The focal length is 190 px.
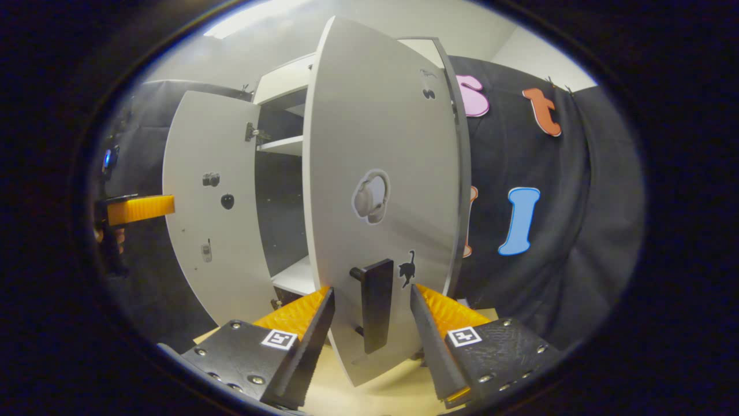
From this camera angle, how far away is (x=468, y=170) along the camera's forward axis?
0.275m

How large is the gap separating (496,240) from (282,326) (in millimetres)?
724

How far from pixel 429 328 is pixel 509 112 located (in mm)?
771

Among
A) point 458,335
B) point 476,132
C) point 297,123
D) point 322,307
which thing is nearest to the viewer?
point 458,335

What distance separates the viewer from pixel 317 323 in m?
0.086

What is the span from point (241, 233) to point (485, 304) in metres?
1.000

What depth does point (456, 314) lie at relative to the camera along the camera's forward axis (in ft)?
0.286

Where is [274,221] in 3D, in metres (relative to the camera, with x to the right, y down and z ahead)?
(-0.304, 0.034, 0.538)

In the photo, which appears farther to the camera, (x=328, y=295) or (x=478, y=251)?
(x=478, y=251)

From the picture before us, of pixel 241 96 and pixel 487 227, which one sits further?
pixel 487 227

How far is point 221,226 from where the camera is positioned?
324mm

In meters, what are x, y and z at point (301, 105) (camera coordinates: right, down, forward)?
(-0.215, -0.377, 0.463)

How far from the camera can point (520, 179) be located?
1.609 ft

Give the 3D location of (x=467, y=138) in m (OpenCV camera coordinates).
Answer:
(0.167, -0.142, 0.266)

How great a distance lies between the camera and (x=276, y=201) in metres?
0.543

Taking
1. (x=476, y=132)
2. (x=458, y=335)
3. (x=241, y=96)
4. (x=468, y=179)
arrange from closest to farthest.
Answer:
(x=458, y=335), (x=468, y=179), (x=241, y=96), (x=476, y=132)

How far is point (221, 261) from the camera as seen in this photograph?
0.314m

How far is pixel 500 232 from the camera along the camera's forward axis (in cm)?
56.5

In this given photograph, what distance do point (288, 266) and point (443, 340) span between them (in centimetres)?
65.2

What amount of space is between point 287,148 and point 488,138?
644 mm

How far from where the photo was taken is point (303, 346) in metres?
0.062

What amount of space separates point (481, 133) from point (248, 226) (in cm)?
78.5

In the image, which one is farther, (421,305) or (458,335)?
(421,305)
